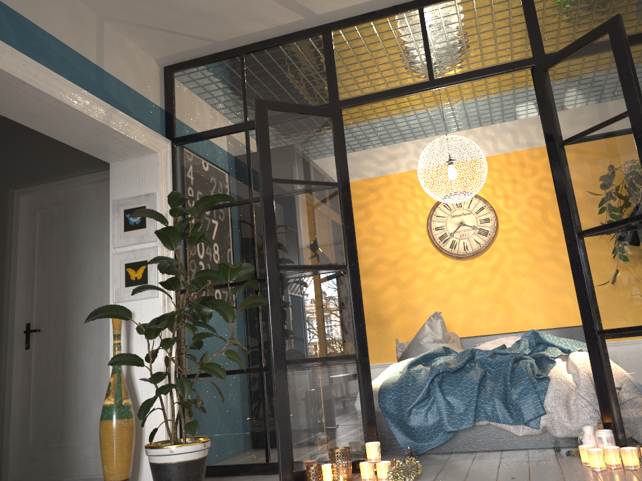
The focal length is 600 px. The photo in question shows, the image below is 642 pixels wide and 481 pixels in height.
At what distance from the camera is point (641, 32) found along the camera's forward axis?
3.53m

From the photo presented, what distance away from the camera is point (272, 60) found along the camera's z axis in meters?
4.32

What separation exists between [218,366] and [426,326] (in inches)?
101

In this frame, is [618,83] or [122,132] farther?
[122,132]

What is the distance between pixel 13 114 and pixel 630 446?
3.82 m

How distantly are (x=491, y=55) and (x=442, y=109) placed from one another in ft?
5.31

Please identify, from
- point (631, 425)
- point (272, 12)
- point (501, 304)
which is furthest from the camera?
point (501, 304)

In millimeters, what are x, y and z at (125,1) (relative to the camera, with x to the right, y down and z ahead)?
(-1258, -1539, 3756)

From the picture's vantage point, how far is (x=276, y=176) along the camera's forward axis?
12.2ft

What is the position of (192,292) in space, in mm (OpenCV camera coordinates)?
(-899, 364, 4201)

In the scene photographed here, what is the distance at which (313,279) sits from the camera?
12.1 ft

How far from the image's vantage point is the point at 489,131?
252 inches

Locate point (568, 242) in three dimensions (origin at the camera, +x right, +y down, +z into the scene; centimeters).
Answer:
(144, 1, 349)

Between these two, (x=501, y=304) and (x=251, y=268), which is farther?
(x=501, y=304)

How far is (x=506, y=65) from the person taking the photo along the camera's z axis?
148 inches

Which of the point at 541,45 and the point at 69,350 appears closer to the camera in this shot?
the point at 541,45

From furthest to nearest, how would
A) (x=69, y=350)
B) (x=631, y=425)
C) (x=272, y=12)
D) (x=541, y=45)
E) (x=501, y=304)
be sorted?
(x=501, y=304) > (x=69, y=350) > (x=272, y=12) > (x=541, y=45) > (x=631, y=425)

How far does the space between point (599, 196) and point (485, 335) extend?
2.94m

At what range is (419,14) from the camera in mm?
4013

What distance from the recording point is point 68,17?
3580 mm

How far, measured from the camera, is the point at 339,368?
11.9ft

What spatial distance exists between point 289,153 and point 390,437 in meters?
2.02

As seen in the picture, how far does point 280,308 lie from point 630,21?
2749mm
